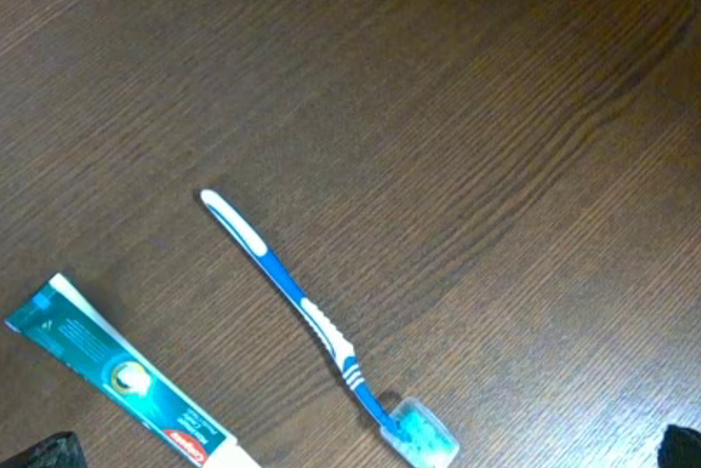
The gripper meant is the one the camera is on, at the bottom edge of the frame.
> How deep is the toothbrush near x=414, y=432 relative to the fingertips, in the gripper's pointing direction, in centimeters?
14.0
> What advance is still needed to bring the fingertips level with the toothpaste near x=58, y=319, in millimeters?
166
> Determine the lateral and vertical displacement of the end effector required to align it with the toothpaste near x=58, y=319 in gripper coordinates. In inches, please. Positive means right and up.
-5.8, -2.8
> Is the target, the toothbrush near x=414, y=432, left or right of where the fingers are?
right
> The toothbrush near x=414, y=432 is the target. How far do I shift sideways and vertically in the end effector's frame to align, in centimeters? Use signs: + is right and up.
2.7, -11.8
